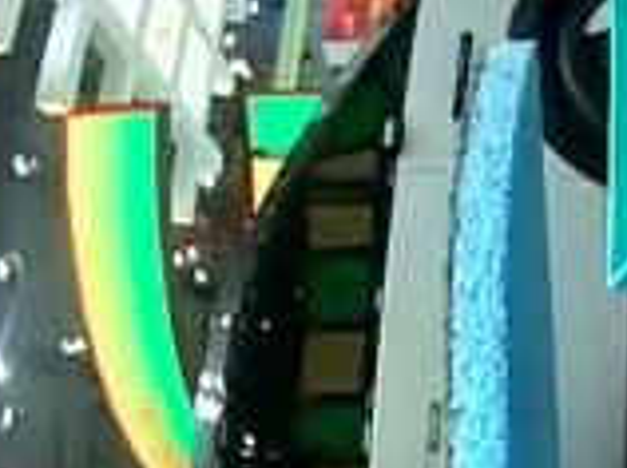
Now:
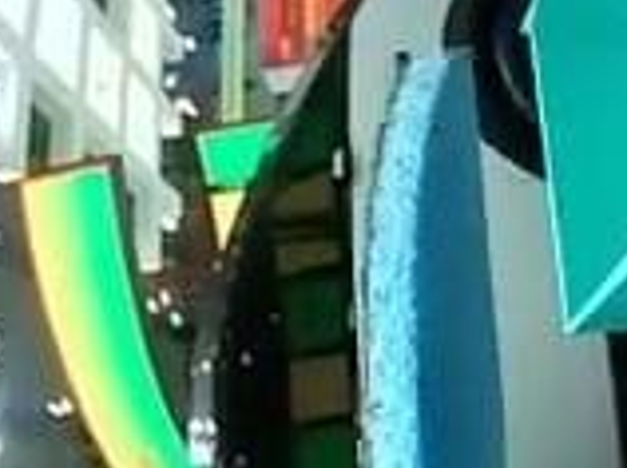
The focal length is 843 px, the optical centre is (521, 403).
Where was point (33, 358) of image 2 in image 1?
[53, 293]
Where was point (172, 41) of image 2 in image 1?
[236, 1]
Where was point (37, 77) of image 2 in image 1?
[99, 15]
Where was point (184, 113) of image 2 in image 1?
[238, 74]
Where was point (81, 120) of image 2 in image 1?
[135, 65]
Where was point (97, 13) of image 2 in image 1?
out of view
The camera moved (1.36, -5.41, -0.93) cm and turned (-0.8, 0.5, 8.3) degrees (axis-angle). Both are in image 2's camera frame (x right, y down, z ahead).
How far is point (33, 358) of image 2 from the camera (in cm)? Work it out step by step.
In image 1: (53, 293)
Lens distortion: too large to triangulate
Depth ≈ 614.9 cm
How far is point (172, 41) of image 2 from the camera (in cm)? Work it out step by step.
In image 1: (236, 1)
Lens distortion: too large to triangulate
Depth ≈ 667.7 cm
